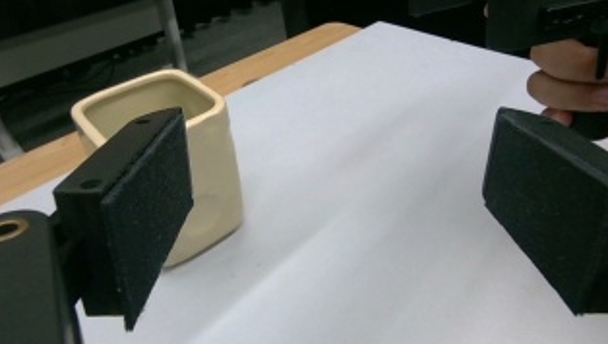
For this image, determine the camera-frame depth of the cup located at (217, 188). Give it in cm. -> About 28.2cm.
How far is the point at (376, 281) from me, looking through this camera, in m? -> It's 0.284m away.
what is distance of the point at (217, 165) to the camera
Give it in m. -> 0.272m from the camera.
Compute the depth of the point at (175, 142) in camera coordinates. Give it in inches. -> Depth: 3.3in.
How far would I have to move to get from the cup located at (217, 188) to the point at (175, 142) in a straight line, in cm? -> That's roughly 20.3cm.
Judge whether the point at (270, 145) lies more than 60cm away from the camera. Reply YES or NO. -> NO
